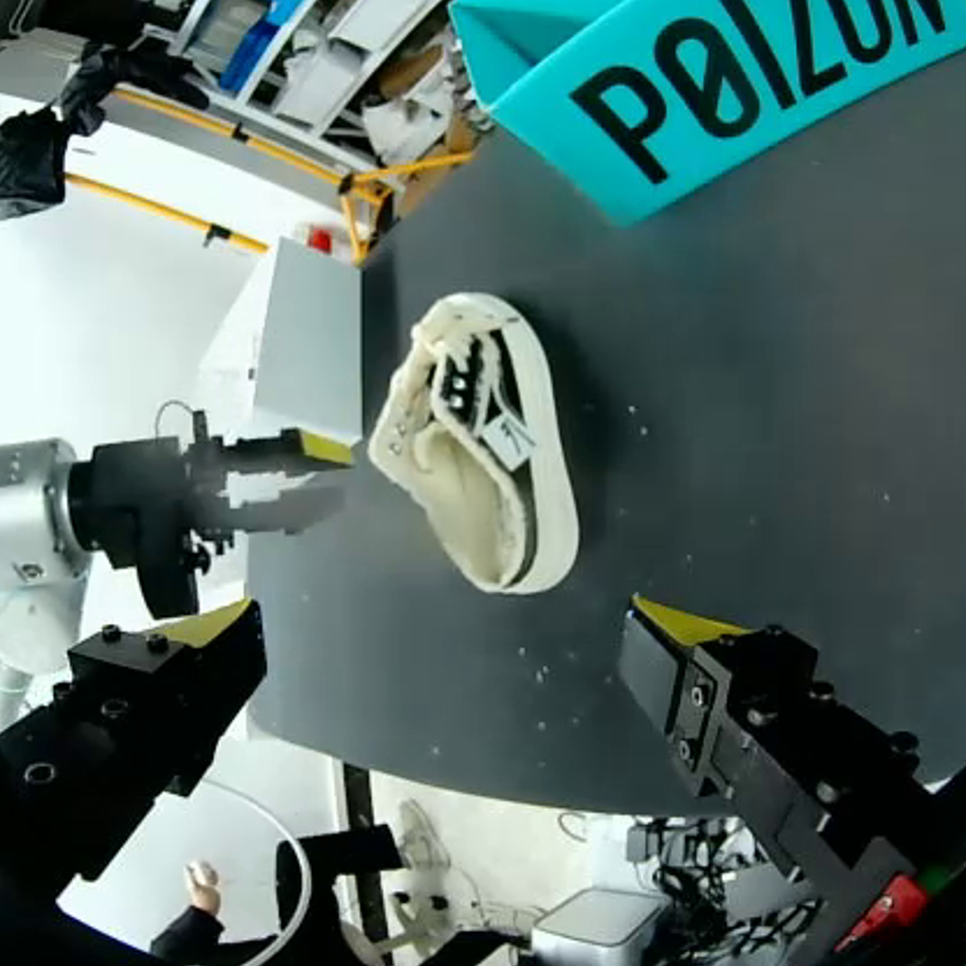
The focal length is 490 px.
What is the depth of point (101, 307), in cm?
150.3
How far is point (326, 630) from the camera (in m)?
0.547
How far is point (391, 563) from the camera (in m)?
0.475
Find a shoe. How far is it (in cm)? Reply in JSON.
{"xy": [467, 442], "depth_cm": 30.0}
